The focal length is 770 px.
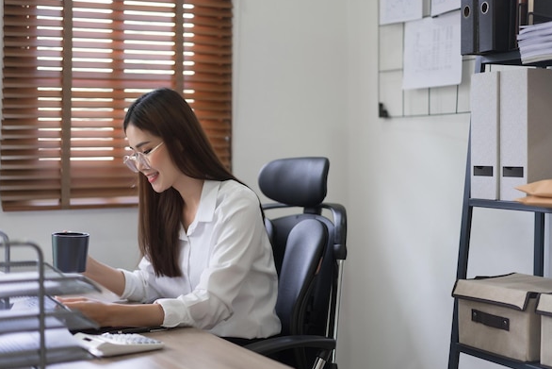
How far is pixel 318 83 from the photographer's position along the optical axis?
3.42 m

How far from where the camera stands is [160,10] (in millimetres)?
3092

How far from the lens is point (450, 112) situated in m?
2.89

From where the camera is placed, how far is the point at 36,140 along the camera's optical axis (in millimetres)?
2881

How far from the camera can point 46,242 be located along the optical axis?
2.91 m

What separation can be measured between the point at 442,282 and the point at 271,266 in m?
0.95

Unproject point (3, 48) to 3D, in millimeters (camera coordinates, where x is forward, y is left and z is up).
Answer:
(2810, 999, 497)

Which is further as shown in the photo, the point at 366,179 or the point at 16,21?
the point at 366,179

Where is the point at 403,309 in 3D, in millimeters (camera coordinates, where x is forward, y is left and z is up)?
(3138, -520, -507)

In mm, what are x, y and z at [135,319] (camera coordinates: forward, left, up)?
(1839, 337, -322)

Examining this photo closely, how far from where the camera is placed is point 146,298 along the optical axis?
2.38 meters

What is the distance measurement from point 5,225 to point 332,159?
1.42 metres

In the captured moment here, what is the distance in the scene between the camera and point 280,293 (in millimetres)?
2303

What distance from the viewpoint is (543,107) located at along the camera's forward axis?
213 cm

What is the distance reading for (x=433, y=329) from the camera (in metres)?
2.98

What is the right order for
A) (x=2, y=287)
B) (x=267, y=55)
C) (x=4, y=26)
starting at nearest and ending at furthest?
1. (x=2, y=287)
2. (x=4, y=26)
3. (x=267, y=55)

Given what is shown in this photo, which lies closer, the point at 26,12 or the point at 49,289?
the point at 49,289

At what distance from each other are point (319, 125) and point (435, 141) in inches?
24.9

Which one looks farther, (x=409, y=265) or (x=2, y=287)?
(x=409, y=265)

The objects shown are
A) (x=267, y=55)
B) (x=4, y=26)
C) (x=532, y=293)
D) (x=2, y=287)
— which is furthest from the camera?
(x=267, y=55)

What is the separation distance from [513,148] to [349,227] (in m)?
1.39

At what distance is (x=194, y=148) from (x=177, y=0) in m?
1.08

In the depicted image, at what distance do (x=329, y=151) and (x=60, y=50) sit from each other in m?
1.24
